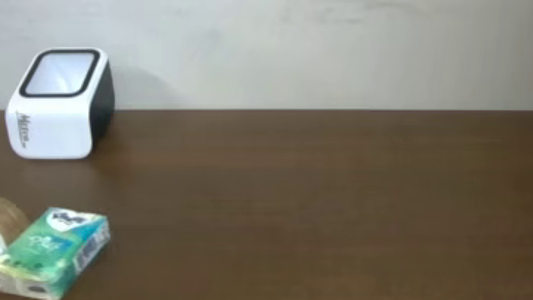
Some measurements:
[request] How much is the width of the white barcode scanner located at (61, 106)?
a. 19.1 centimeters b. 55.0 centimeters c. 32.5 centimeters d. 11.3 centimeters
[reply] d
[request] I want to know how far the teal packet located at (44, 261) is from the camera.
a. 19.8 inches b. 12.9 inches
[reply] b
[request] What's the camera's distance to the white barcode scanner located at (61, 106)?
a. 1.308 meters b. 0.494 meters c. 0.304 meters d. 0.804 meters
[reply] b
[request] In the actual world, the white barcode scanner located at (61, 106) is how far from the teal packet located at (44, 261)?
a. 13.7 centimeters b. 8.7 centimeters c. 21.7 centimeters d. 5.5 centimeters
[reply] c
